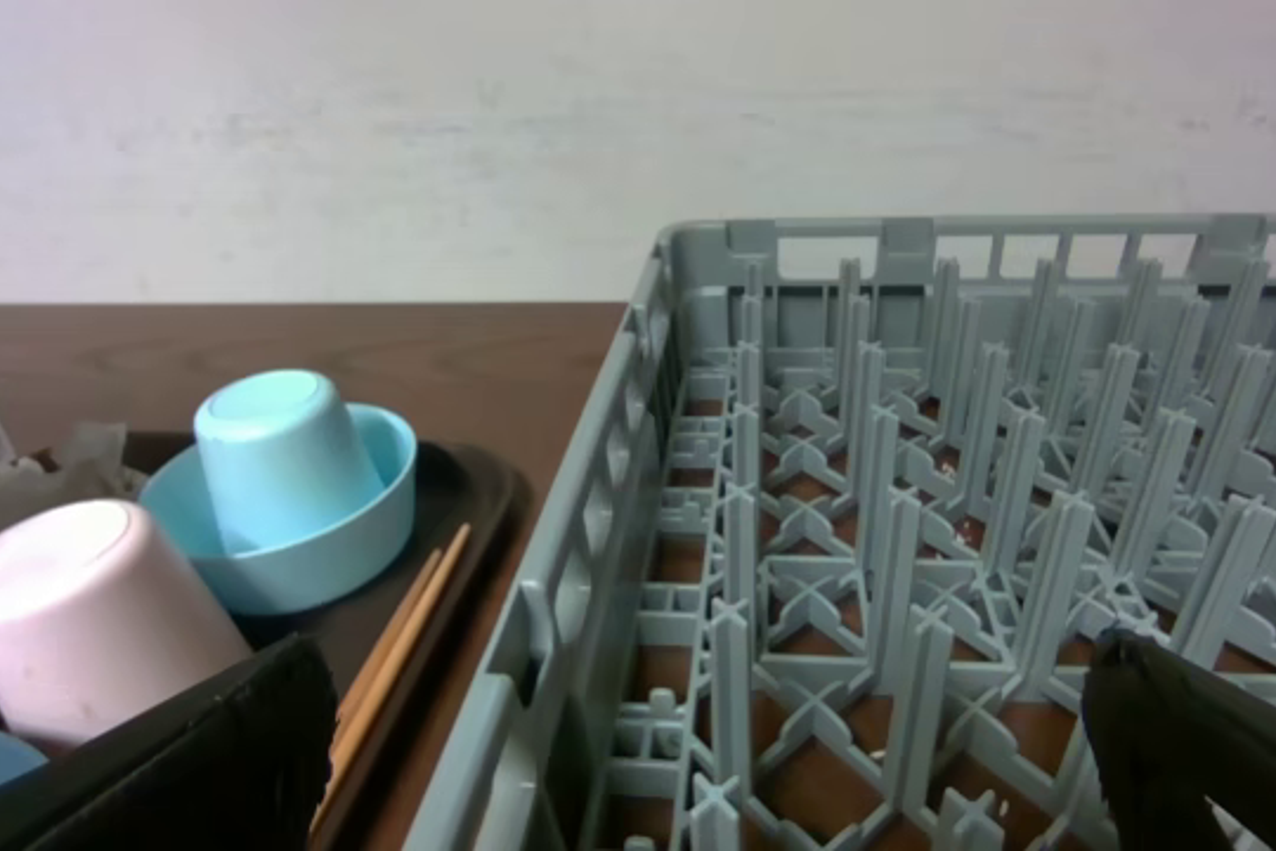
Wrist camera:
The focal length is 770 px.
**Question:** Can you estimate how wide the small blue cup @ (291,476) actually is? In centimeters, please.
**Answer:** 6.4 cm

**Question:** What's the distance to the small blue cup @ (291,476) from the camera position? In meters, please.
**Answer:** 0.310 m

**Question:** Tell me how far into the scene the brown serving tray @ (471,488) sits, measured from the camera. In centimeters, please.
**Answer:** 39.8 cm

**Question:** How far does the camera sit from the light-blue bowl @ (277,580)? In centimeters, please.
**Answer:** 32.1 cm

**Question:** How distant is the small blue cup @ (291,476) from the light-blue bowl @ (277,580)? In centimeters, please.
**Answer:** 4.7 cm

